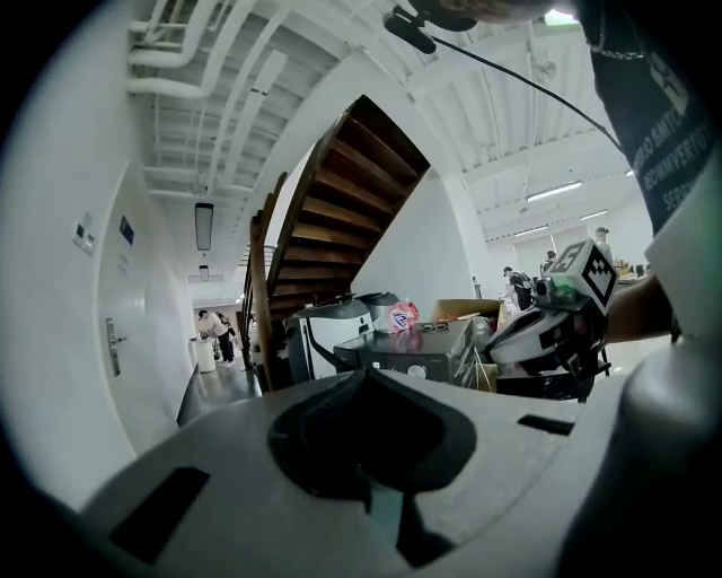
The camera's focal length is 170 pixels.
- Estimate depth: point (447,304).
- 5 feet
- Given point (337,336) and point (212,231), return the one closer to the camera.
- point (337,336)
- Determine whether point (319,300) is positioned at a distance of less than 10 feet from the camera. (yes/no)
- yes
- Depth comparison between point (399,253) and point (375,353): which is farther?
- point (399,253)
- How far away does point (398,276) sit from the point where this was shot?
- 7 feet
